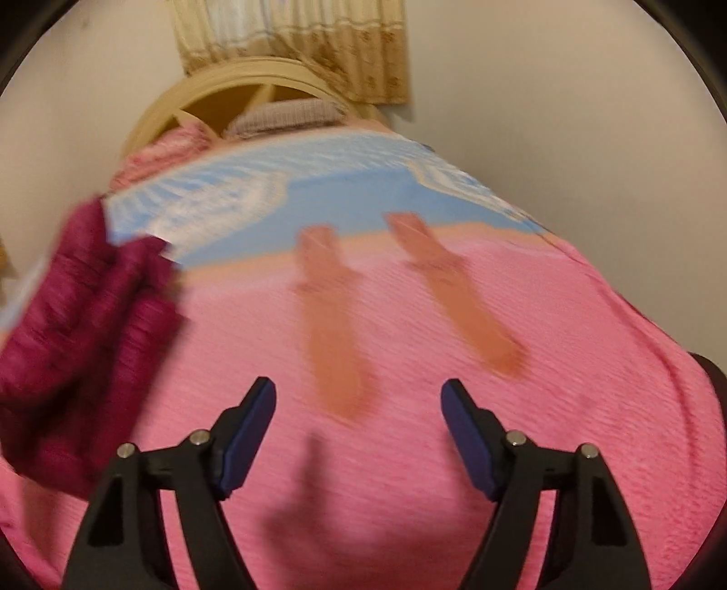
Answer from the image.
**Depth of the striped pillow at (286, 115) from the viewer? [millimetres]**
Approximately 1109 millimetres.

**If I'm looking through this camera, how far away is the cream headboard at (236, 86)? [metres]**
Approximately 1.130 metres.

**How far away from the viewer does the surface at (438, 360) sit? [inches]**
Approximately 7.6 inches.

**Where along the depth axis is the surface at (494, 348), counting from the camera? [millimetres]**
Approximately 194 millimetres.

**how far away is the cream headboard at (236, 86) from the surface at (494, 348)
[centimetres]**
Approximately 182.2 centimetres.

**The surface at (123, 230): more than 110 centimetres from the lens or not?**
No.

